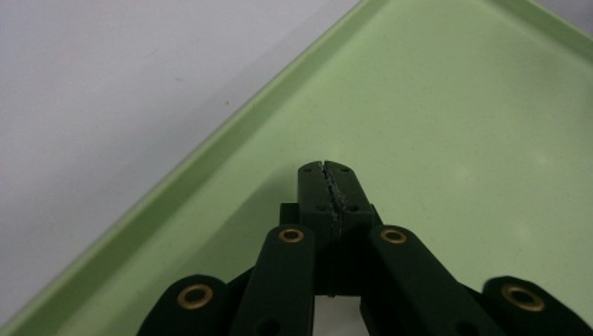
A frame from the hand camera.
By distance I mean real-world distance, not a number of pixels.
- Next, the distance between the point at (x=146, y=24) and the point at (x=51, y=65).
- 0.045 m
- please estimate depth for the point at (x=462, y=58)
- 0.175 m
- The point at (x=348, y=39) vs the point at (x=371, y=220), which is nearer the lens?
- The point at (x=371, y=220)
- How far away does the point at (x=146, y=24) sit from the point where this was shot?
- 0.146 m
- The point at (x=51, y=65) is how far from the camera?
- 0.126 m
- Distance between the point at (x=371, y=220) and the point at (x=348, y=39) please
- 0.117 m
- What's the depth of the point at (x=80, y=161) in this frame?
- 0.112 m
